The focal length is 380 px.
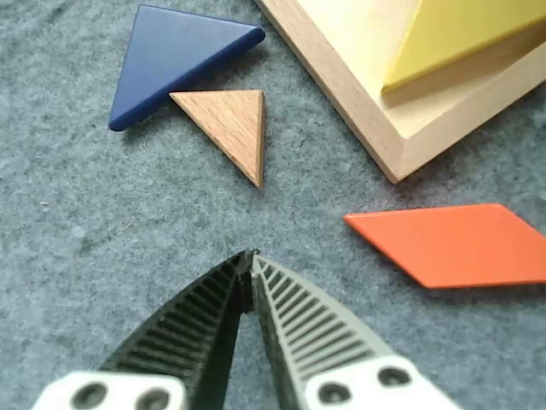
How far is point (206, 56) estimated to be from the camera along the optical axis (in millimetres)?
135

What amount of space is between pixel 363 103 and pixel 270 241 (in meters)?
0.06

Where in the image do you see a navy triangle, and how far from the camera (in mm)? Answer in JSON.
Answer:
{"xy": [175, 55], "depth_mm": 137}

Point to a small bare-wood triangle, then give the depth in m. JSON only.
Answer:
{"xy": [225, 124], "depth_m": 0.133}

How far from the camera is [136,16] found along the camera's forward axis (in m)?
0.14

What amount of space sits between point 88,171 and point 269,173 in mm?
70

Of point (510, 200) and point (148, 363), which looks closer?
point (148, 363)

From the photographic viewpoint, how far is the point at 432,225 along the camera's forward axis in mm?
121

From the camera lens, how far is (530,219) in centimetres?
12.6

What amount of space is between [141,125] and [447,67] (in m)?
0.11

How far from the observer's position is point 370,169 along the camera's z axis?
134 mm

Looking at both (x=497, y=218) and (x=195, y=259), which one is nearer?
(x=497, y=218)

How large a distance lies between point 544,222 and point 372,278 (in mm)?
58

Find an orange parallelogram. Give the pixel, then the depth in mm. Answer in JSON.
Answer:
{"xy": [452, 243], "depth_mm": 119}

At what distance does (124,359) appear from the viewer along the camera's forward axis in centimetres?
8.5

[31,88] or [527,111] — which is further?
[31,88]

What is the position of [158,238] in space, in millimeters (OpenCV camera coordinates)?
(-42, 12, 143)

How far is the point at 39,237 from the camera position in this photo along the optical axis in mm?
150

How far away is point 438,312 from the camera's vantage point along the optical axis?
0.417ft

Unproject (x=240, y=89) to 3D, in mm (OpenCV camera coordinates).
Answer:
(-12, -43, 143)
